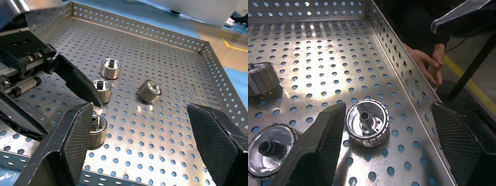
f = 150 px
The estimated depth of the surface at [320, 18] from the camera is 0.28 m.
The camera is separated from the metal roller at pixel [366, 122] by 0.12 m.
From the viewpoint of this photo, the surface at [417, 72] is 0.15 m away.
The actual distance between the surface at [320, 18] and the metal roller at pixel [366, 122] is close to 0.25 m.
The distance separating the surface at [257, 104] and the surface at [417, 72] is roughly 0.17 m.
